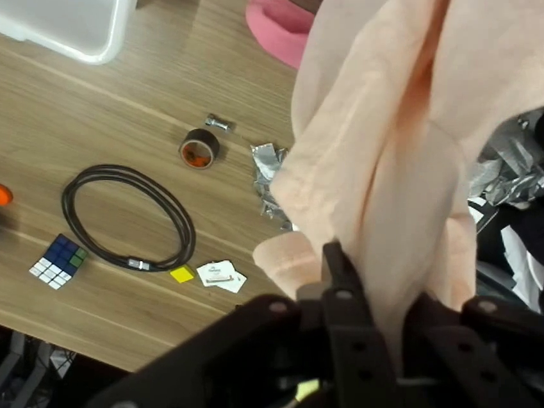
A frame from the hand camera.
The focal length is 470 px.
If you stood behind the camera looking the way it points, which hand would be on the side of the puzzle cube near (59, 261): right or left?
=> Left.
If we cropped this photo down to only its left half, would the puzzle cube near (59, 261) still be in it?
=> Yes.
